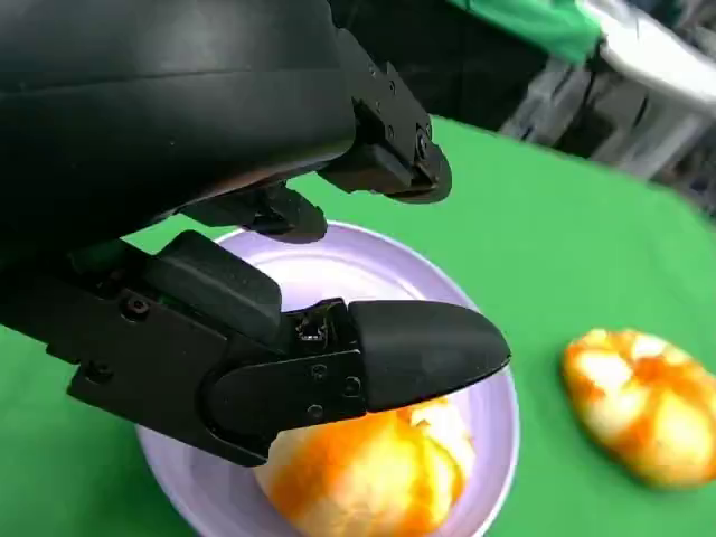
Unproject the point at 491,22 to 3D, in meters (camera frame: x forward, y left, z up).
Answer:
(0.773, -0.226, 0.440)

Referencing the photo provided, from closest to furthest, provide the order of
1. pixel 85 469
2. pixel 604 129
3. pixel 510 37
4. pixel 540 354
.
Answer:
pixel 85 469 → pixel 540 354 → pixel 510 37 → pixel 604 129

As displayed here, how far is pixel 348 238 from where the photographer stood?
11.54 inches

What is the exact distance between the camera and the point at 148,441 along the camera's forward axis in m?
0.172

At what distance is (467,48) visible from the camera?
2.621 ft

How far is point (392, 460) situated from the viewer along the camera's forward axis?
0.178 meters

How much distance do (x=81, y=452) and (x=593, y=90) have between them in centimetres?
360.5

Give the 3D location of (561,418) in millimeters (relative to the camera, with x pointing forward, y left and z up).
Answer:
(281, -126, -96)

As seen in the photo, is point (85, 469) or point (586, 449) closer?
point (85, 469)

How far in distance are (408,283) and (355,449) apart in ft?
0.461

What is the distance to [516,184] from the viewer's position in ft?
1.569

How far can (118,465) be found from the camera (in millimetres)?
185

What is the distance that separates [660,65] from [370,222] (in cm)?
98.3

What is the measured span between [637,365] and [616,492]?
0.269ft

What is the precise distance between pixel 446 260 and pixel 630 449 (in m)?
0.173

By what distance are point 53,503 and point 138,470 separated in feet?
0.099

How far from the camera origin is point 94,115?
5.5cm

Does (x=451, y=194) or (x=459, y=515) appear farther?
(x=451, y=194)

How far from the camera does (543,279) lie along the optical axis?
0.376 metres

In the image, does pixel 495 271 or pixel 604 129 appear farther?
pixel 604 129

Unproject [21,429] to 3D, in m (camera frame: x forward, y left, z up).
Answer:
(0.183, 0.144, -0.067)

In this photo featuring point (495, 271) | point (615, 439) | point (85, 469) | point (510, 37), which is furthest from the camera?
point (510, 37)

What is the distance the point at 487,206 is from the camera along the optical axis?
0.425 metres
